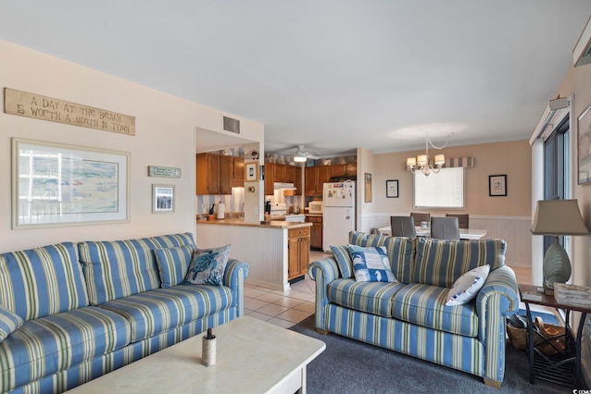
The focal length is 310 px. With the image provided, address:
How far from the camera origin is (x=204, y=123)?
391 centimetres

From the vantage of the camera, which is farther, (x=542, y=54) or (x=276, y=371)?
(x=542, y=54)

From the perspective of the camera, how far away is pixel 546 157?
14.1ft

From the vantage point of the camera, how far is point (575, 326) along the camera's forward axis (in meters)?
2.50

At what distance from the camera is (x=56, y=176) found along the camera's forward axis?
2.62 meters

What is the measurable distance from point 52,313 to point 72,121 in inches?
62.3

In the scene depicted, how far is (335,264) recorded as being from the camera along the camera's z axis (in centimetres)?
312

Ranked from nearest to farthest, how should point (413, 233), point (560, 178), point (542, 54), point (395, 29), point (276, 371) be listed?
point (276, 371) → point (395, 29) → point (542, 54) → point (560, 178) → point (413, 233)

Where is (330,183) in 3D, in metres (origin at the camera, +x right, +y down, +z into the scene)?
(0.81, -0.31, 7.30)

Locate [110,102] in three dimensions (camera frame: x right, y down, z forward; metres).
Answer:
(-1.75, -0.90, 2.98)

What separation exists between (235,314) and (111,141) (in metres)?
2.04

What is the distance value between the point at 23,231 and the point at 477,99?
182 inches

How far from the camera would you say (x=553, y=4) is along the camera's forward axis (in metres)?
1.89

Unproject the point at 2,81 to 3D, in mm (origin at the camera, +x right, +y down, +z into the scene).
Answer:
(-2188, -861, 2341)

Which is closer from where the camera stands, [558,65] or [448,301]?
[448,301]

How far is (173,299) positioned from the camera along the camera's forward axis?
8.04 ft

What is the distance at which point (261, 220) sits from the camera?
193 inches

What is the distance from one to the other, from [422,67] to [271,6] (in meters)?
1.54

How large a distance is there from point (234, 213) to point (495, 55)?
208 inches

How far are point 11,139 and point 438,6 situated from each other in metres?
3.14

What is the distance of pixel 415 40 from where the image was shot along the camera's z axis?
2.29 metres

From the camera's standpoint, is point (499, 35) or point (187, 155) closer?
point (499, 35)

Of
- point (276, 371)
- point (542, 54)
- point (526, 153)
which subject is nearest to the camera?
point (276, 371)
